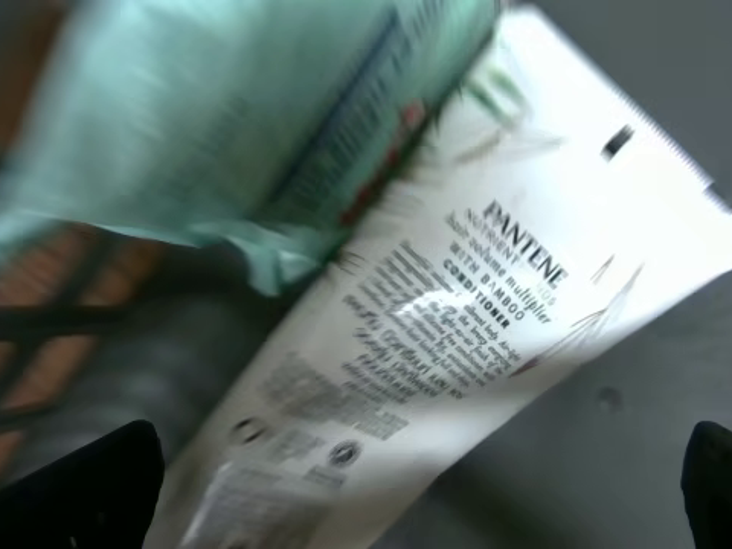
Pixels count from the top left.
Looking at point (699,420) and point (348,96), what sits nearer the lens is point (348,96).
Comparing point (141,195) with point (638,415), the nearer to the camera is point (141,195).
In the real scene, point (331,223) and point (348,96) are separated by 0.033 metres, point to point.
In the depth comparison of point (331,223) and point (23,218), the closer one is point (23,218).
From the look of it, point (624,505) is 0.130 metres from the camera.
The vector from point (141,195) to point (624,505) has a length of 0.140 metres.
